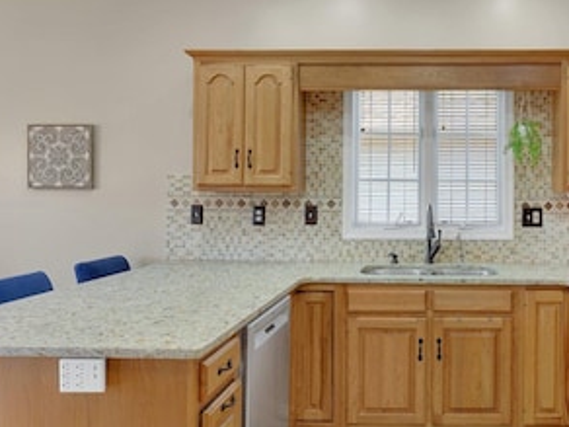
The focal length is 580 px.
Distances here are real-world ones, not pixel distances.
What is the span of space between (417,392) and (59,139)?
2703 millimetres

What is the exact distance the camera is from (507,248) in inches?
133

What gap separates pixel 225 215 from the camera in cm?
379

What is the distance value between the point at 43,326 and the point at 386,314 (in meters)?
1.58

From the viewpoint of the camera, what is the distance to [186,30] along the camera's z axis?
3.85 m

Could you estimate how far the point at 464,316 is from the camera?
287cm

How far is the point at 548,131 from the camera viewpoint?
3.29 meters

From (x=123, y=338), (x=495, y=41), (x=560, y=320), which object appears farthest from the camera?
(x=495, y=41)

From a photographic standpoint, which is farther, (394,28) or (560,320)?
(394,28)

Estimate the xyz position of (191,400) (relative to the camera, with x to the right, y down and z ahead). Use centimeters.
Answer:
(-24, 53, 176)

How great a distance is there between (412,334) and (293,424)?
0.76 meters

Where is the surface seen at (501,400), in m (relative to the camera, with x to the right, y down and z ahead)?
(1.12, 0.97, 2.84)

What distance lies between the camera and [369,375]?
3004 millimetres

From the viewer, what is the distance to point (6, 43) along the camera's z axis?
13.5 ft

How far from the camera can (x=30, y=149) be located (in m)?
4.08

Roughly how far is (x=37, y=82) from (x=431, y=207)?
261 cm

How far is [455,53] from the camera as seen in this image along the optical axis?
123 inches

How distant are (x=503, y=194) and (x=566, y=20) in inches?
45.3

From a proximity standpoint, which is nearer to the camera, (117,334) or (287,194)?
(117,334)

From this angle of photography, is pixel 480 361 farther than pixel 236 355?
Yes

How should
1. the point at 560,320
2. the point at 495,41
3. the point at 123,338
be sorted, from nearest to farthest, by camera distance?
the point at 123,338
the point at 560,320
the point at 495,41

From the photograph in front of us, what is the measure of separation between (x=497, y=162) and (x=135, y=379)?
8.20 feet

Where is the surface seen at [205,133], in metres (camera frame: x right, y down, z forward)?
(-0.41, -0.46, 3.47)
